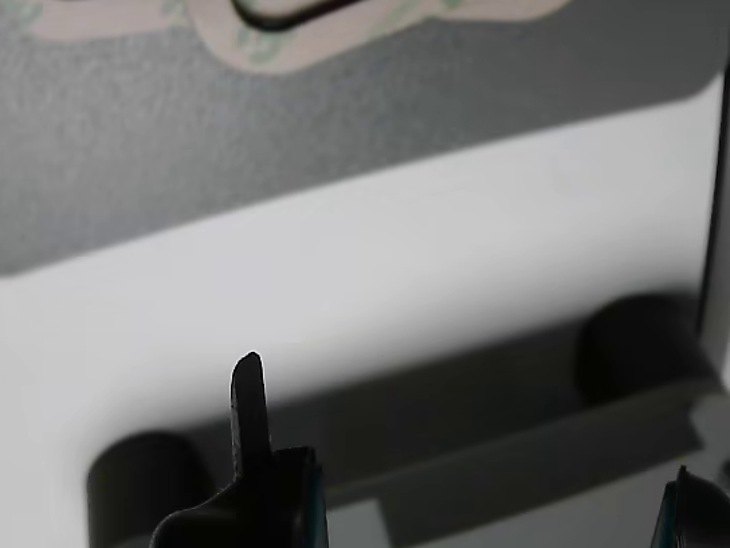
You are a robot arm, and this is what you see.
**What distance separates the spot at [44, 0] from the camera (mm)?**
203

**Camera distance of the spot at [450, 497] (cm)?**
28.5

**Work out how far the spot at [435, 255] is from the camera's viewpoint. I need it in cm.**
29.9

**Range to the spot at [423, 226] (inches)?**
11.4

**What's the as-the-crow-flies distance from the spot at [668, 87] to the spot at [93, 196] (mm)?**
180

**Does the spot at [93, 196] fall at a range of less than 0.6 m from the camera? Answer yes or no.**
yes

